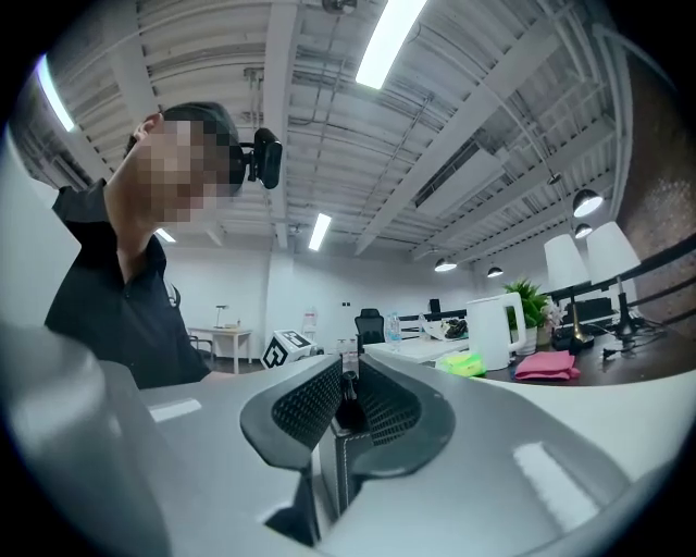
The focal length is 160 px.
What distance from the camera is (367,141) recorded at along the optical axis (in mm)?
1731

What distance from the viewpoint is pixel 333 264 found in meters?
4.17

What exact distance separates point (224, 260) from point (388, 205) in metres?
3.85

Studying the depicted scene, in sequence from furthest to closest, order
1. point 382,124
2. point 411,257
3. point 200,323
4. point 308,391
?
1. point 411,257
2. point 200,323
3. point 382,124
4. point 308,391

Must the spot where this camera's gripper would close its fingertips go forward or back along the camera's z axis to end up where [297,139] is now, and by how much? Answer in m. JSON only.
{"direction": "forward", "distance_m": 1.562}

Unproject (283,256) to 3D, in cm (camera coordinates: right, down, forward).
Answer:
(-159.0, -45.4, 372.9)

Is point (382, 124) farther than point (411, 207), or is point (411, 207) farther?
point (411, 207)

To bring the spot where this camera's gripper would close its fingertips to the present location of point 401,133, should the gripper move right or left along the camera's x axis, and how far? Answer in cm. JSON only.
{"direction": "right", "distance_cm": 62.5}

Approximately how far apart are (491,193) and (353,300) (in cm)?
380.9

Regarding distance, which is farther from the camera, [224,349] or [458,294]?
[458,294]

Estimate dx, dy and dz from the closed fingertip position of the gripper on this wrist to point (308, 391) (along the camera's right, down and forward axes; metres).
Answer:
(-0.010, -0.006, -0.048)

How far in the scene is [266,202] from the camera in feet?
8.73

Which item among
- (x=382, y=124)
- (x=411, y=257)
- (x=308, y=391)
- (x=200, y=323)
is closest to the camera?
(x=308, y=391)

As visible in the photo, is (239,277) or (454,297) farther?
(454,297)

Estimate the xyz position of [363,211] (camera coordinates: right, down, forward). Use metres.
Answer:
(0.268, -1.272, 3.151)

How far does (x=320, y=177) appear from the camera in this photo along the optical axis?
232.8cm

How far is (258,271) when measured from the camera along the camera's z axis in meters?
3.56

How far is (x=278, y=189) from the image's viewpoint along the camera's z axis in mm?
2157

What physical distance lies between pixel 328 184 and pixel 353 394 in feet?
9.38

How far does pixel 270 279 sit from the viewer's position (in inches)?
137.96

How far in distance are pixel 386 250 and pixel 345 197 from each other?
2308 mm

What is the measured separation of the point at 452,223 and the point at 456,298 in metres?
2.72

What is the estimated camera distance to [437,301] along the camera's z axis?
4.54m

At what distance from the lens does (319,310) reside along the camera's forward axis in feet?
12.41

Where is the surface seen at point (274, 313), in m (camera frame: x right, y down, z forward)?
(-1.646, 0.839, 3.344)

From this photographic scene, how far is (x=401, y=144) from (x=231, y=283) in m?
4.19

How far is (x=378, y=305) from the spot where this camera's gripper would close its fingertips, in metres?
4.24
